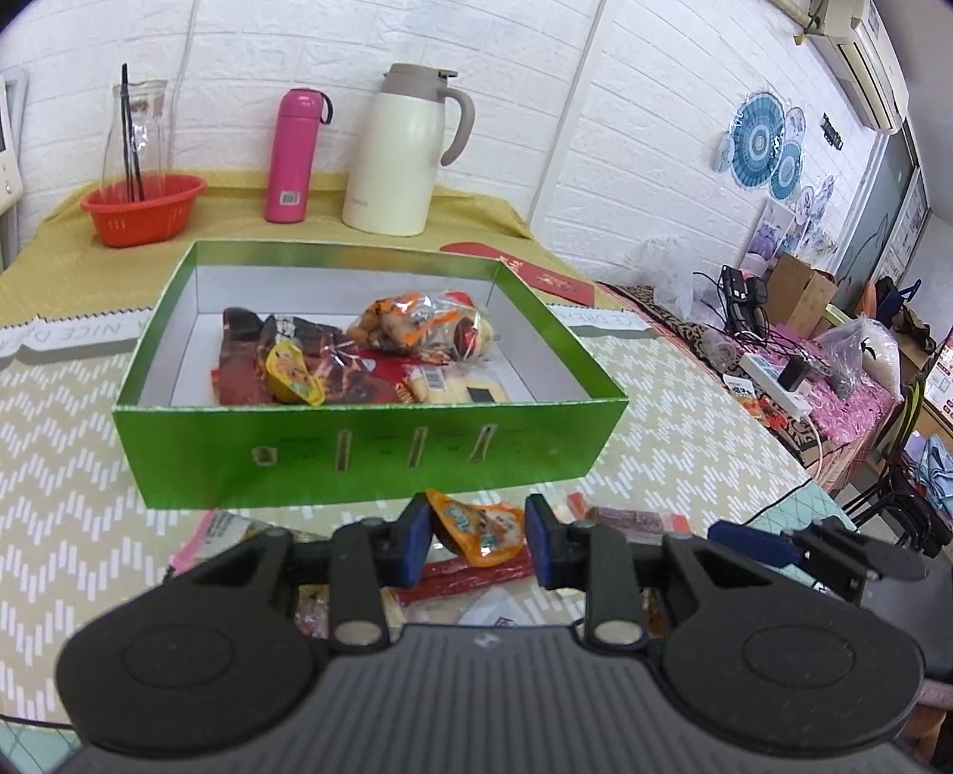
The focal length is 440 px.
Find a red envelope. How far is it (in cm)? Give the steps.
Pixel: (564, 286)
Opposite edges: (449, 244), (594, 297)
Apparent size = √((594 - 449)² + (297 - 244)²) = 154 px
Actual size ≈ 22.6 cm
Distance = focal length · actual size / apparent size = 440 · 22.6 / 154 = 64.6 cm
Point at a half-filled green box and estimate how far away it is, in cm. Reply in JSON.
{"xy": [196, 452], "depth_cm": 16.7}
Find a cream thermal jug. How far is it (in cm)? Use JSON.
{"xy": [392, 181], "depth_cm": 55.8}
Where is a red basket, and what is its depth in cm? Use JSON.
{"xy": [156, 213], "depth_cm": 37.5}
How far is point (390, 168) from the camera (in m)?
0.547
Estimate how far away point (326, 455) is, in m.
0.197
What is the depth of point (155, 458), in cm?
15.9
